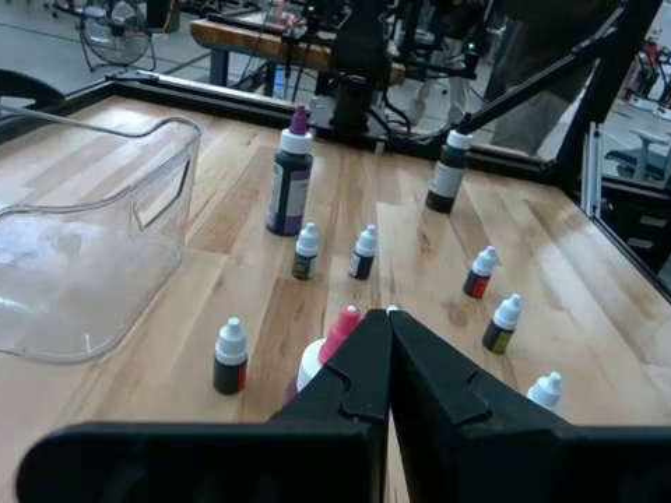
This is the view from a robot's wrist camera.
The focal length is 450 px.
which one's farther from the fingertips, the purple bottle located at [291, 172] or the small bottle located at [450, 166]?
The small bottle.
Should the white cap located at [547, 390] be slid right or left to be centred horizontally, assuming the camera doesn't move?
Left.
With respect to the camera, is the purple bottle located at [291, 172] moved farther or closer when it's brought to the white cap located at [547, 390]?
Closer.
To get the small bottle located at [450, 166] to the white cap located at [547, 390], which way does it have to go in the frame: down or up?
Down.
